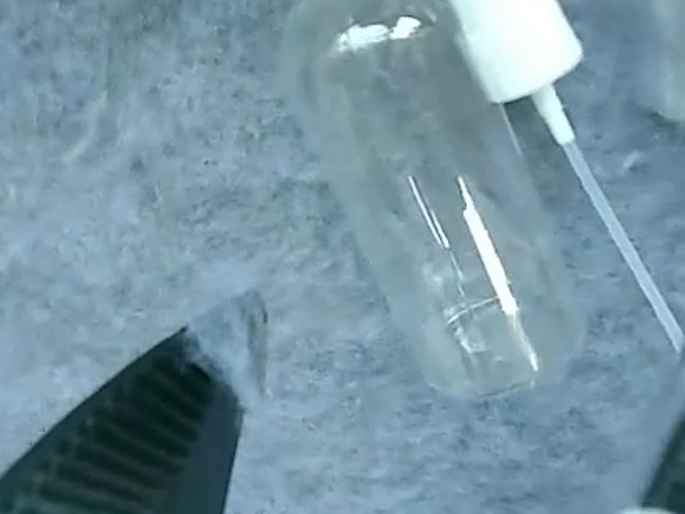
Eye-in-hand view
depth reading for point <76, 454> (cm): 9.3
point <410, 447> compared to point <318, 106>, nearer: point <318, 106>
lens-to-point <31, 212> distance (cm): 19.1
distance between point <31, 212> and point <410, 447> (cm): 12.4
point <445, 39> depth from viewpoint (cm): 17.7
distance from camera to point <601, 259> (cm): 20.2
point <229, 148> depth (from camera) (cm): 18.6
